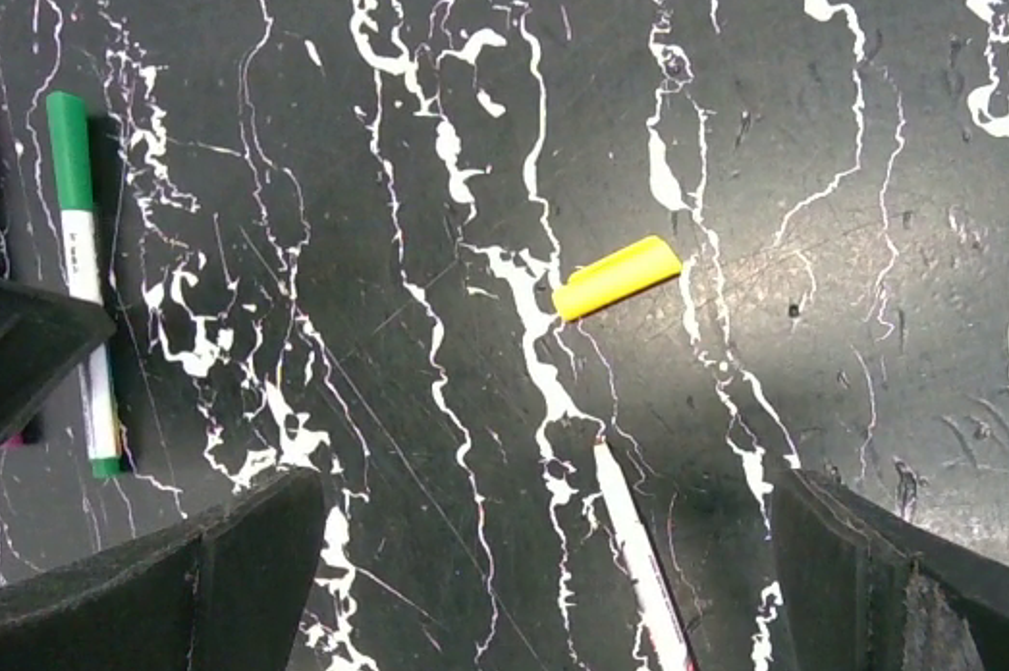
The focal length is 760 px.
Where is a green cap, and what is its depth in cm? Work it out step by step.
Position in the image: (66, 108)
Opposite edges: (64, 92), (74, 210)
Span in pixels = √((74 − 64)² + (210 − 92)²) = 118 px
True span ≈ 4.3 cm
Depth = focal length × true span ÷ span in pixels = 760 × 4.3 ÷ 118 = 27.7 cm
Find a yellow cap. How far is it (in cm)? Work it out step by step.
Position in the image: (649, 263)
Opposite edges: (556, 305), (671, 251)
Span in pixels = √((671 − 556)² + (305 − 251)²) = 127 px
True span ≈ 4.0 cm
Depth = focal length × true span ÷ span in pixels = 760 × 4.0 ÷ 127 = 23.9 cm
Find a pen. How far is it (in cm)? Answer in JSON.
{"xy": [660, 621], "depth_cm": 24.5}
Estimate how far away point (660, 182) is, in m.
0.246
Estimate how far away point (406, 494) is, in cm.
26.8
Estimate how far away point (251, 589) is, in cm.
11.3
